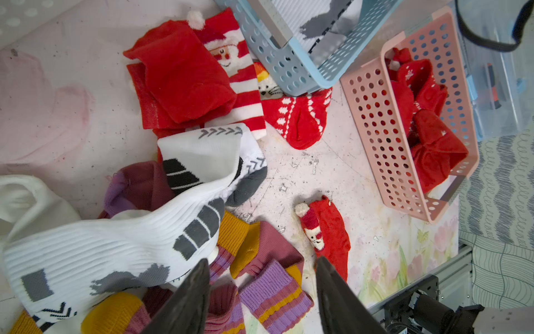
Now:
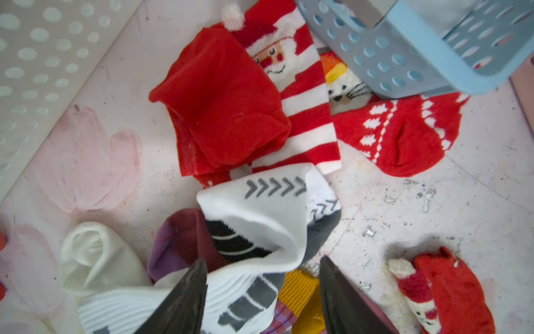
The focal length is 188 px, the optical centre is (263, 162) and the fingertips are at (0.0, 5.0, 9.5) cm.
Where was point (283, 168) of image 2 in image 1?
[228, 125]
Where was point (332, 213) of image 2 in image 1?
[261, 168]
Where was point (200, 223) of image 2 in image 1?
[157, 167]
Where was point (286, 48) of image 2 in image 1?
[231, 51]
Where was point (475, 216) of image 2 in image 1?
[338, 177]
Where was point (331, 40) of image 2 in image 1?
[260, 54]
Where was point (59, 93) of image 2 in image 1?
[6, 31]
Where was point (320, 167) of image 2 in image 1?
[253, 133]
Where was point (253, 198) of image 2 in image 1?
[205, 137]
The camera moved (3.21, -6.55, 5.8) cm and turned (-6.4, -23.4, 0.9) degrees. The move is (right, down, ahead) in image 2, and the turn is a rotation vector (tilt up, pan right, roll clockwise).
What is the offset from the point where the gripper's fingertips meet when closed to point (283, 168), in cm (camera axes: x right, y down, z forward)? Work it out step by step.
Match in image 1: (228, 125)
Lens distortion: small
Corrected for the turn = (228, 125) rotated by (6.4, 23.4, -0.9) degrees = (305, 102)
Parallax in y = 102 - 168 = -66 px
Pixels from centre = 102 - 162 = -60 px
Depth = (focal length × move down - pixels from centre × move ahead) / parallax = (188 × (-6.55) - (-60) × 5.8) / (-66) = (-1231.4 - (-348)) / (-66) = -883.4 / (-66) = 13.4 cm
Right of the camera = (x - centre x) × depth / focal length = (283 - 263) × 13.4 / 188 = 1.4 cm
Down from the camera = (y - centre y) × depth / focal length = (168 - 162) × 13.4 / 188 = 0.4 cm
Offset = (right, down, depth) - fingertips = (1.4, 0.4, 13.4) - (0.0, 5.0, 9.5) = (1.4, -4.6, 3.9) cm
Between the fingers? no
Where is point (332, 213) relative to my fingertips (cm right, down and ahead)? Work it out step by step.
Match in image 1: (261, 168)
Lens distortion: small
Corrected for the turn = (261, 168) rotated by (6.4, 23.4, -0.9) degrees = (342, 146)
Parallax in y = 146 - 213 = -67 px
Pixels from centre = 146 - 162 = -16 px
Depth = (focal length × move down - pixels from centre × move ahead) / parallax = (188 × (-6.55) - (-16) × 5.8) / (-67) = (-1231.4 - (-92.8)) / (-67) = -1138.6 / (-67) = 17.0 cm
Right of the camera ≈ 6.3 cm
Down from the camera ≈ 4.3 cm
Offset = (right, down, depth) - fingertips = (6.3, 4.3, 17.0) - (0.0, 5.0, 9.5) = (6.3, -0.7, 7.5) cm
Between the fingers? no
